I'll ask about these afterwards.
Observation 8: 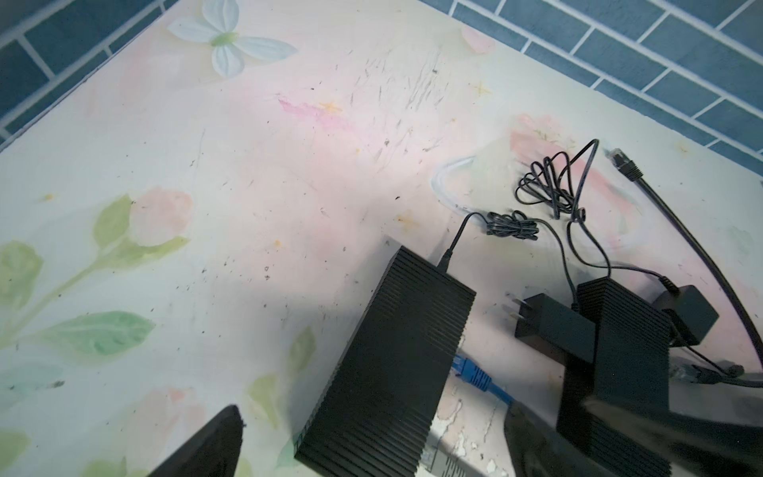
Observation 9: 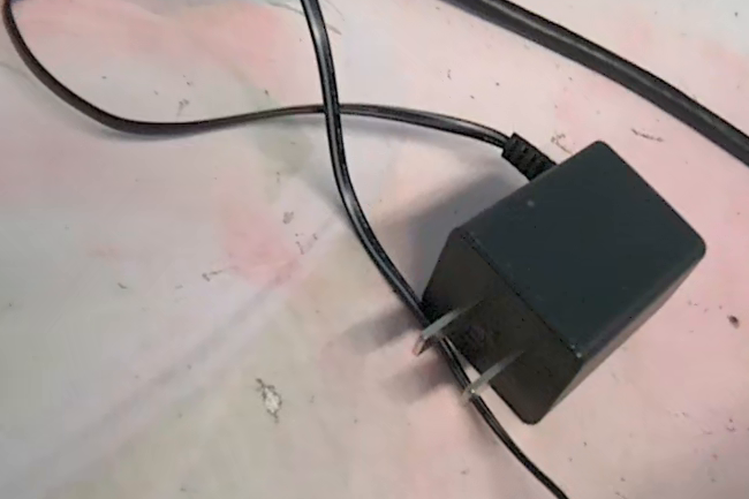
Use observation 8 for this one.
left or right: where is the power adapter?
right
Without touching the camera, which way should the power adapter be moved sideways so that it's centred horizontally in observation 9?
left
